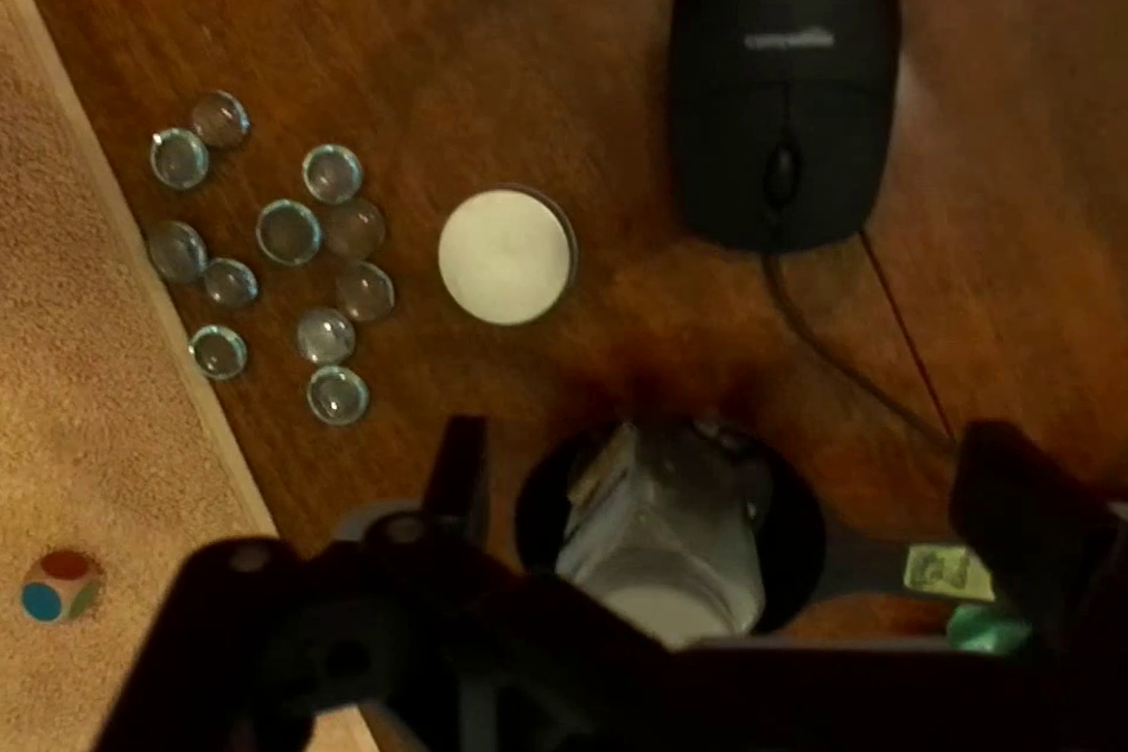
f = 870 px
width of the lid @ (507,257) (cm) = 4.5
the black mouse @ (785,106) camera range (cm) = 23.0
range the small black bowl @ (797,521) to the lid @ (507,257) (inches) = 4.8
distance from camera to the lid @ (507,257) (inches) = 11.0
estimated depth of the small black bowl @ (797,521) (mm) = 268
